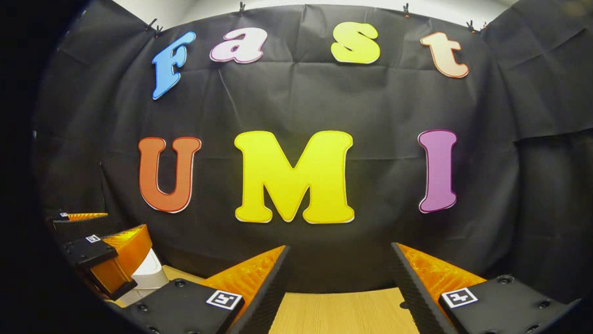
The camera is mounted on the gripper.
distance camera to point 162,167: 62.4 cm
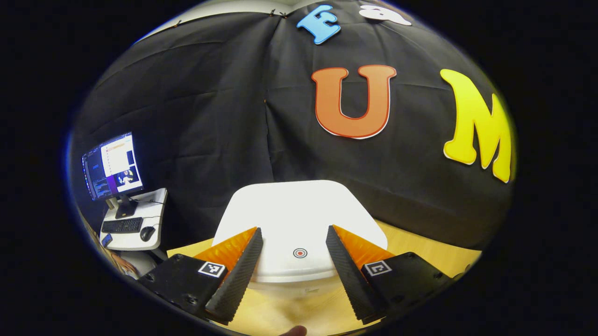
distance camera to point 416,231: 35.5 cm
